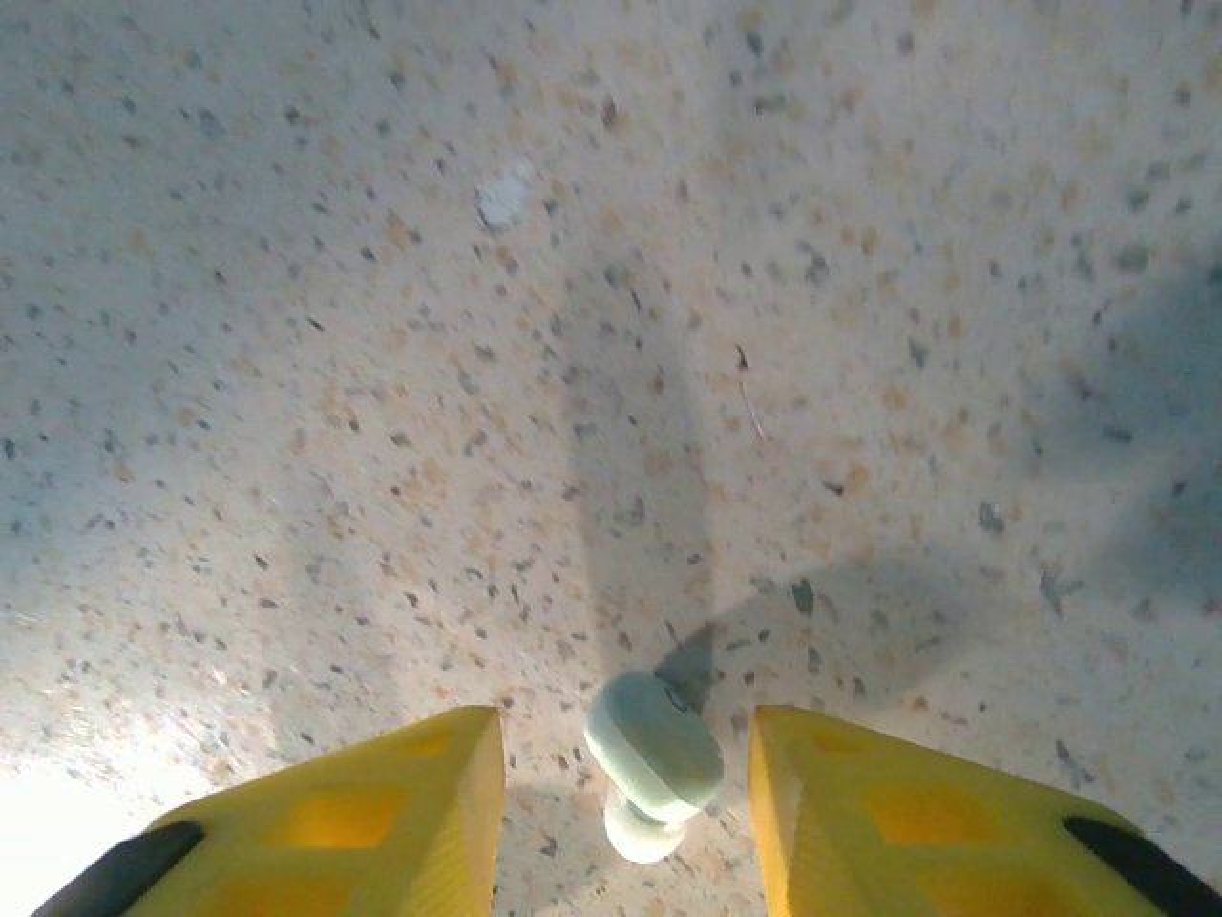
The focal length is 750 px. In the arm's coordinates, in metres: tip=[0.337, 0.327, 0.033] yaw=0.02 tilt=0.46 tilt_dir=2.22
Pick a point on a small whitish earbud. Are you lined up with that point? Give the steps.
Small whitish earbud: pixel (652, 744)
Where the gripper would land: (650, 702)
Offset right in the image ≈ 0.001 m
Offset up in the image ≈ -0.005 m
Image right, in the arm's axes = (cos(yaw), sin(yaw)) = (cos(0.02), sin(0.02)) = (1.000, 0.020)
Image up, in the arm's axes = (-sin(yaw), cos(yaw)) = (-0.020, 1.000)
Move = offset right · image right + offset up · image up = 0.001 · (1.000, 0.020) + (-0.005) · (-0.020, 1.000) = (0.001, -0.005) m
New position = tip + move = (0.337, 0.327) + (0.001, -0.005) = (0.338, 0.322) m
Length of the move = √(0.001² + (-0.005)²) = 0.005 m
Lined up (within 0.02 m)? 0.005 < 0.02, so yes
